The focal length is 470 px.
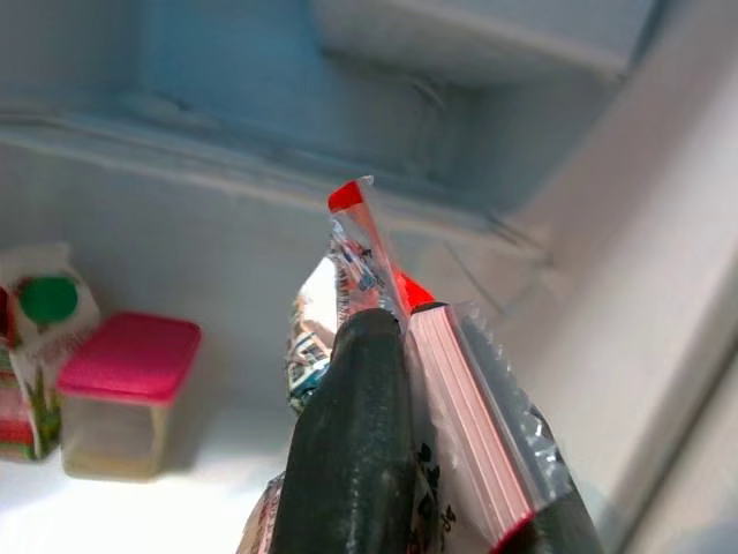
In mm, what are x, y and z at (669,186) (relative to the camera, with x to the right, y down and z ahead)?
(134, -38, 207)

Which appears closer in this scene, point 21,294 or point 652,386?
point 652,386

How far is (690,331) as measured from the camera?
18.0cm

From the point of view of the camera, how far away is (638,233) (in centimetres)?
21.9

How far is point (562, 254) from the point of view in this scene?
0.28 meters

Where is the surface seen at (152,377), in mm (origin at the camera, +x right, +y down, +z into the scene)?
(-124, 60, 267)

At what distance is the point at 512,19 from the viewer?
0.748 feet

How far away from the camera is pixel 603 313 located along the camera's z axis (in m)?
0.23

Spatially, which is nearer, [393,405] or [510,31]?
[393,405]

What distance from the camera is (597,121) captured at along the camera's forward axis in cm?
26.5

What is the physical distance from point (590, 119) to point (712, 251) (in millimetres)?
122

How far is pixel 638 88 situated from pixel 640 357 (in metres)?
0.14

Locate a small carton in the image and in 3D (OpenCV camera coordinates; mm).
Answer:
(36, 335), at (-188, 35, 264)

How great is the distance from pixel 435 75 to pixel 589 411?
329mm

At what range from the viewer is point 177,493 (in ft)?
0.90

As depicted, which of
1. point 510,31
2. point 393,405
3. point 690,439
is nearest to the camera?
point 393,405

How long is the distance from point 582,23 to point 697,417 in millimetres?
188

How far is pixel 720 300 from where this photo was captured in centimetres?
17.0
